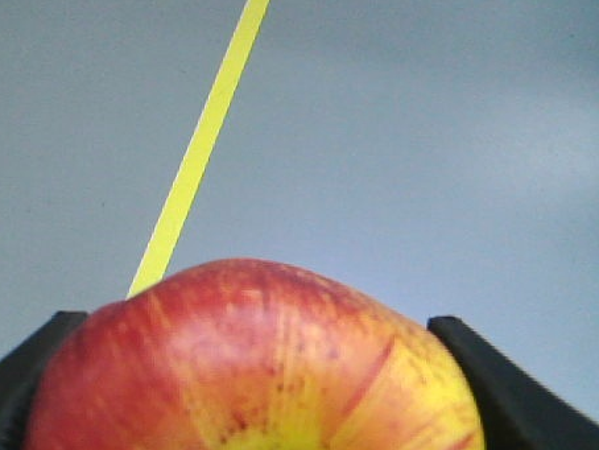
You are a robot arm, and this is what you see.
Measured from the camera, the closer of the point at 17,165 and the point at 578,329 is the point at 578,329.
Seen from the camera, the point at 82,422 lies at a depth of 9 centimetres.
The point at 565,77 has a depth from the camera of 132 centimetres.
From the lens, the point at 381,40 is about 143 centimetres away.
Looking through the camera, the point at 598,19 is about 137 centimetres away.
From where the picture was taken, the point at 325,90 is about 139 centimetres away.
